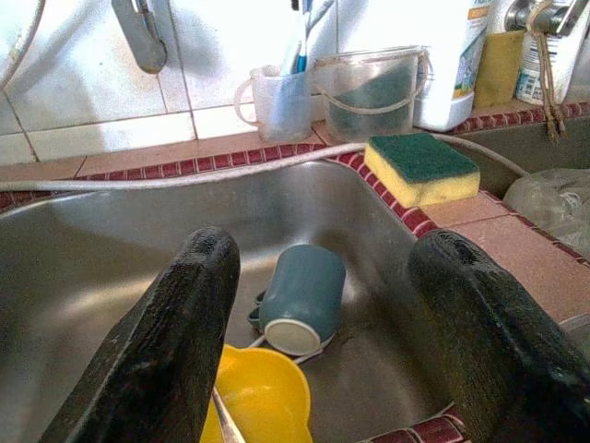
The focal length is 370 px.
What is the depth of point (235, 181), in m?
0.416
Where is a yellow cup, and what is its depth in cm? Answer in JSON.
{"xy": [261, 402], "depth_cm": 31.5}
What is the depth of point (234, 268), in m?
0.102
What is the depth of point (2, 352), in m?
0.356
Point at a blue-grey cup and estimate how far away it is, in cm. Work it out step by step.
Location: (302, 296)
Edge pixels: (269, 283), (339, 318)
Span in pixels = sqrt((339 - 269)^2 + (318 - 283)^2) = 78 px
Actual span ≈ 7.9 cm
Depth = focal length * actual span / span in pixels = 370 * 7.9 / 78 = 37.5 cm
